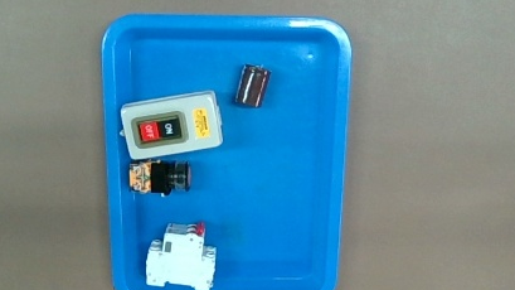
Query: What's the minimum gripper opening that fits around the white breaker?
Result: 8 cm
Query: How far away does the white breaker sit from the point where this was shot?
Result: 56 cm
Query: Along the viewing direction, how far away is the grey switch box?
Result: 50 cm
Query: What is the distance between the camera and the dark cylinder?
Result: 52 cm
Query: How far is it from the blue tray near (x=328, y=187) over to the dark cylinder near (x=256, y=86)?
Result: 14 cm
